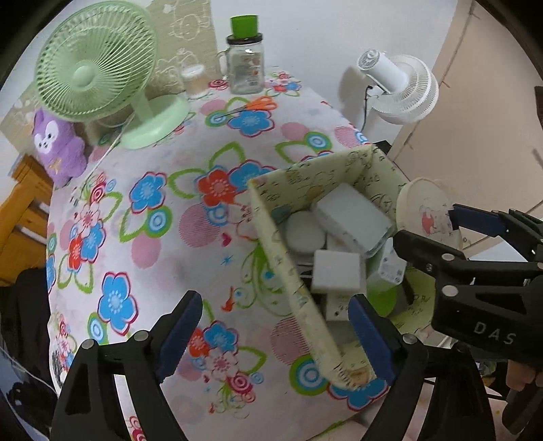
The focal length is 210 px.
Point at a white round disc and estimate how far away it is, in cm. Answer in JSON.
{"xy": [303, 232], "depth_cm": 23.4}
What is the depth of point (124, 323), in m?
0.216
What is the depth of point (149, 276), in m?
0.242
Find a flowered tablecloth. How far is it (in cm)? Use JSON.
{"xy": [152, 237], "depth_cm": 26.1}
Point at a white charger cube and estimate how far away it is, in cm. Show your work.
Pixel: (335, 271)
Edge pixels: (337, 294), (341, 251)
Span in pixels = √((341 − 337)² + (294 − 251)²) = 43 px
Real span ≈ 4.1 cm
Depth = focal length × real span ÷ span in pixels = 210 × 4.1 ÷ 43 = 20.0 cm
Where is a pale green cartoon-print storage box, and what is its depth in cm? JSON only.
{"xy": [285, 257], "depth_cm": 15.4}
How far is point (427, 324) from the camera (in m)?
0.137
